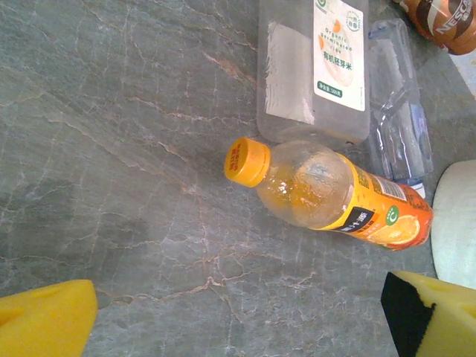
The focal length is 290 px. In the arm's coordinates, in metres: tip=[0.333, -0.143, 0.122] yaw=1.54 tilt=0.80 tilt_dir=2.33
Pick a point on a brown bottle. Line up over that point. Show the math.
Brown bottle: at (445, 21)
Going straight down, the gripper lands at: (137, 247)
Offset right in the image ≈ 0.360 m
Offset up in the image ≈ 0.249 m
Image right, in the arm's axes = (cos(yaw), sin(yaw)) = (cos(1.54), sin(1.54)) = (0.031, 1.000)
Image up, in the arm's axes = (-sin(yaw), cos(yaw)) = (-1.000, 0.031)
Move = offset right · image right + offset up · image up = 0.360 · (0.031, 1.000) + 0.249 · (-1.000, 0.031) = (-0.238, 0.368) m
New position = tip + move = (0.333, -0.143) + (-0.238, 0.368) = (0.095, 0.225) m
Length of the move = √((-0.238)² + 0.368²) = 0.438 m
Lined up already (within 0.02 m)? 0.438 ≥ 0.02, so no
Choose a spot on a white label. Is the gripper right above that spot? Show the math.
White label: at (339, 70)
Going straight down, the gripper lands at: (137, 247)
Offset right in the image ≈ 0.134 m
Offset up in the image ≈ 0.127 m
Image right, in the arm's axes = (cos(yaw), sin(yaw)) = (cos(1.54), sin(1.54)) = (0.031, 1.000)
Image up, in the arm's axes = (-sin(yaw), cos(yaw)) = (-1.000, 0.031)
Move = offset right · image right + offset up · image up = 0.134 · (0.031, 1.000) + 0.127 · (-1.000, 0.031) = (-0.123, 0.138) m
New position = tip + move = (0.333, -0.143) + (-0.123, 0.138) = (0.210, -0.005) m
Length of the move = √((-0.123)² + 0.138²) = 0.185 m
Lined up (within 0.02 m)? 0.185 ≥ 0.02, so no
